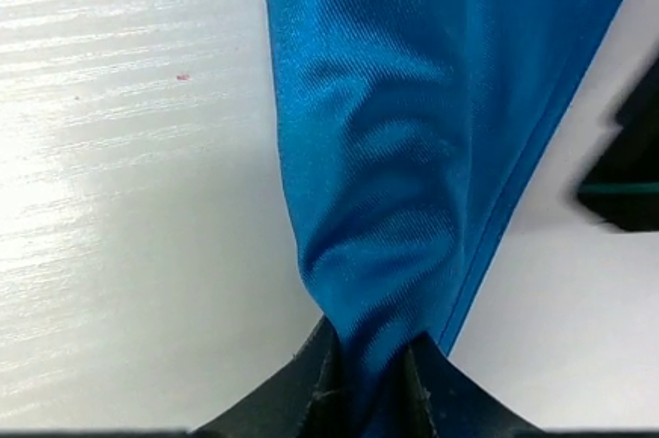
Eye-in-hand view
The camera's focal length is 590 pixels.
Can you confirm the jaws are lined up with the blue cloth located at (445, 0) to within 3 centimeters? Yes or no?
no

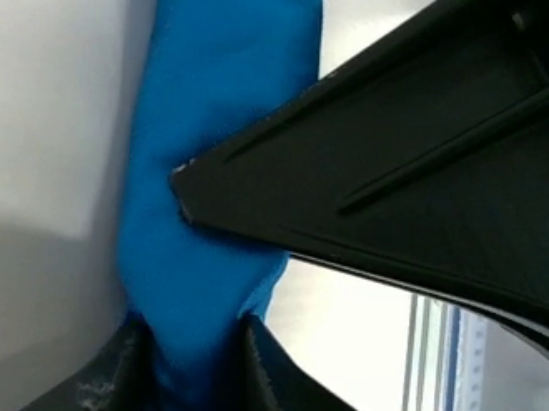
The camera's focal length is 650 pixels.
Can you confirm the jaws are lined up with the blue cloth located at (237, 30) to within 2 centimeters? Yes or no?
no

